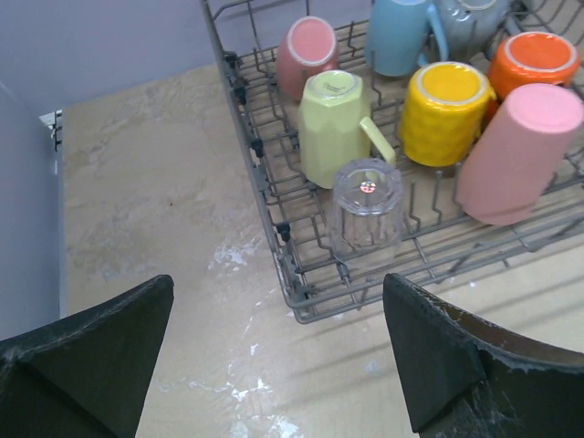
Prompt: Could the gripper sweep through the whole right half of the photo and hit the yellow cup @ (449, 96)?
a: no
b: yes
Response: b

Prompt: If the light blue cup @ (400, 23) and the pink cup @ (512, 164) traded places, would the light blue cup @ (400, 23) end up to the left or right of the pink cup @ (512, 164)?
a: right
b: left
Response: a

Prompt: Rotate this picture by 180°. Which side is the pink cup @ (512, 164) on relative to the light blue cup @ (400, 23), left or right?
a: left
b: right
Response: a

